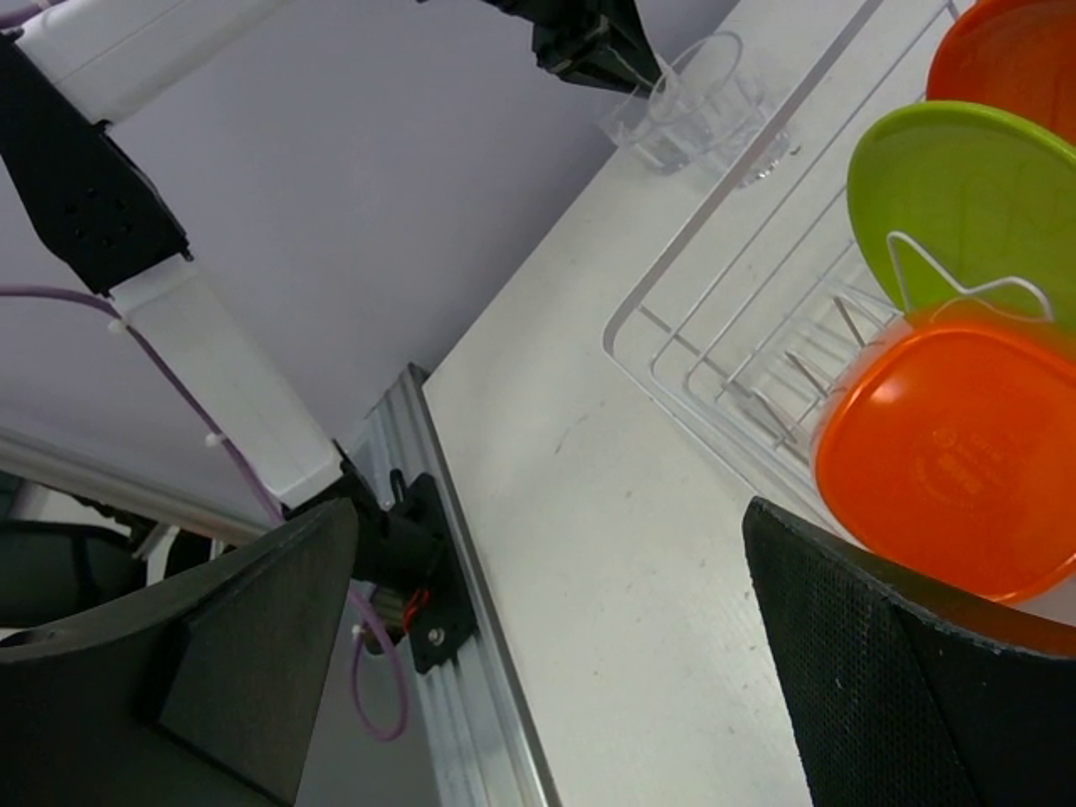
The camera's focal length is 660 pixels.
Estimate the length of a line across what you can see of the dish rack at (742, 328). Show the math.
Physical span ~ 25.1 cm
Edge pixels: (713, 454), (832, 38)
Span in the image = sqrt((832 - 713)**2 + (454 - 38)**2) = 433 px
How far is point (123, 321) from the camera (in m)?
0.404
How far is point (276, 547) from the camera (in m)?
0.111
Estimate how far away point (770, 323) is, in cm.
45.2
